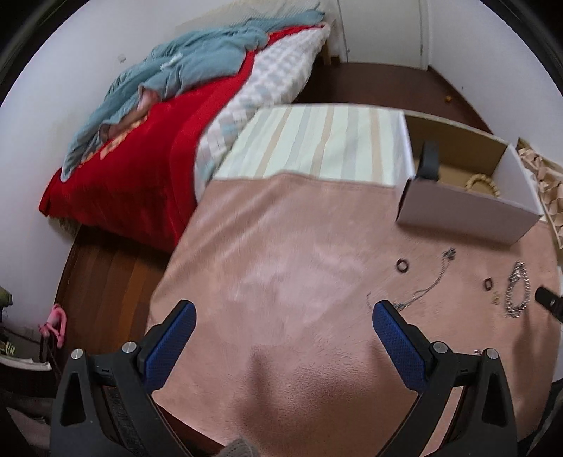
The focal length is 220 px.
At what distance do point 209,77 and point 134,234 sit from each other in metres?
0.502

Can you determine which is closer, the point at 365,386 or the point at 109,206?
the point at 365,386

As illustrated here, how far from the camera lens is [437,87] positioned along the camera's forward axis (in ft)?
3.660

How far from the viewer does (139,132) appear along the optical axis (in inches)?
15.14

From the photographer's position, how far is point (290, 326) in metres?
0.184

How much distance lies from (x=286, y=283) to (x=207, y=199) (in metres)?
0.167

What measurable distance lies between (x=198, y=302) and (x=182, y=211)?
0.669 feet

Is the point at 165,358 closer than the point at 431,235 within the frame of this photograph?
Yes

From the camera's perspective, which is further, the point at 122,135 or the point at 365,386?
the point at 122,135

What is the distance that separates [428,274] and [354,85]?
5.333 ft

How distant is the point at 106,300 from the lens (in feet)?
2.640

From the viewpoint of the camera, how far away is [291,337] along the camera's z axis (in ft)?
0.586

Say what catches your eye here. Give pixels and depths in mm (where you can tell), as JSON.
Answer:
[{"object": "white cardboard box", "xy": [468, 211], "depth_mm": 149}, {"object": "wooden bead bracelet", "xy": [482, 185]}, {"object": "black band", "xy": [430, 162]}, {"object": "striped cloth", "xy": [317, 141], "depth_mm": 297}, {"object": "chunky silver chain bracelet", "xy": [517, 294]}, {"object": "thin chain", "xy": [428, 290]}]

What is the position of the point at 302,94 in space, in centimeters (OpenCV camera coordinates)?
(13.5, -102.2, 127.7)

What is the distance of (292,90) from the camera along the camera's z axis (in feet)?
1.538

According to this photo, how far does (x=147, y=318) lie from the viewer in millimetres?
701

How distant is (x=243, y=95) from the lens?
0.392 meters

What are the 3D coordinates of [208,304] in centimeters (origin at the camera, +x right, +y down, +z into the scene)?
(-7.9, 7.0, 21.0)
